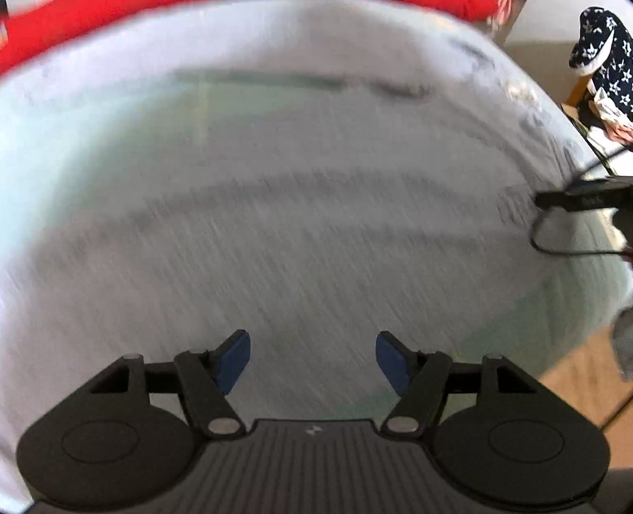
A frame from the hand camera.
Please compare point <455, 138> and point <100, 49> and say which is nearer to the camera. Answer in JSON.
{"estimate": "point <455, 138>"}
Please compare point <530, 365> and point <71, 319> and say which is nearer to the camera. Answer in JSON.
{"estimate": "point <71, 319>"}
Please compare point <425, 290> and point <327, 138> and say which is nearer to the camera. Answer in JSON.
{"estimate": "point <425, 290>"}
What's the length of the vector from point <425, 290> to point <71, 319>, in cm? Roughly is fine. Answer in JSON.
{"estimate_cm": 25}
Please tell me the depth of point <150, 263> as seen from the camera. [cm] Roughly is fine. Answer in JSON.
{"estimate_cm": 18}
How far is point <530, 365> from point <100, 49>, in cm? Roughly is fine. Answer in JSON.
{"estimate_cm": 73}
